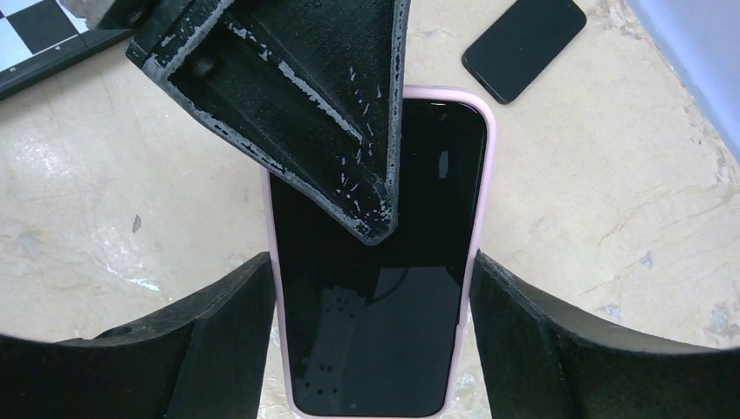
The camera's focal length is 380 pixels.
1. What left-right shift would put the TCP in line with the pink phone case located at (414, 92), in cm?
Right 1.3 cm.
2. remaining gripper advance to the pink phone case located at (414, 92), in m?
0.020 m.
